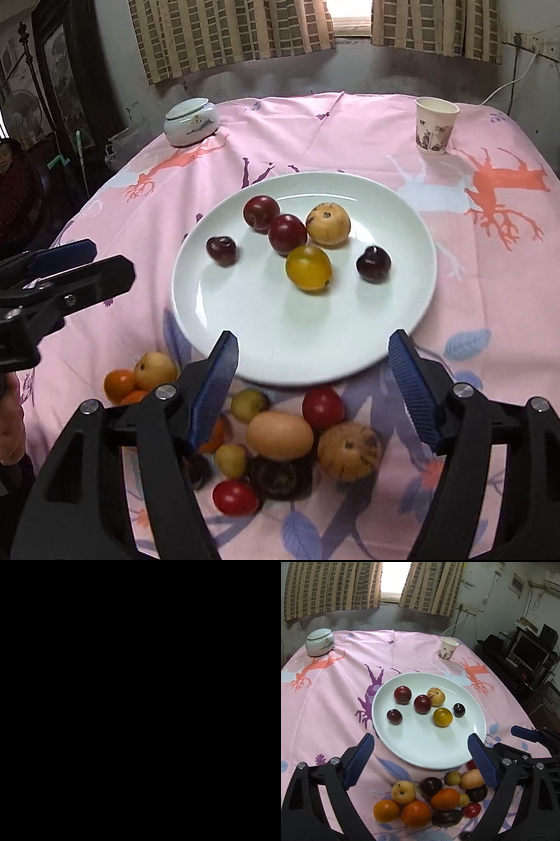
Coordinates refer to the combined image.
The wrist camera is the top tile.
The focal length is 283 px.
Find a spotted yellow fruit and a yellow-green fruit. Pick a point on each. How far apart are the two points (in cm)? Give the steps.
Spotted yellow fruit: at (328, 224), depth ~ 27.2 cm
Yellow-green fruit: at (308, 268), depth ~ 23.9 cm
Difference across the image ~ 4.6 cm
Depth difference = 27.2 - 23.9 = 3.3 cm
Total distance = sqrt(difference across the image**2 + depth difference**2) = sqrt(4.6**2 + 3.3**2) = 5.7 cm
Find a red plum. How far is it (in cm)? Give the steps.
Position in the image: (288, 233)
Opposite edges: (270, 242), (303, 223)
Apparent size = sqrt((303 - 270)**2 + (242 - 223)**2) = 38 px
True size ~ 3.8 cm
Depth = focal length * true size / apparent size = 283 * 3.8 / 38 = 28.3 cm
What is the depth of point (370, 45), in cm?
82.4
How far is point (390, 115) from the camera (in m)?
0.507
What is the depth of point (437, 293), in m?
0.243
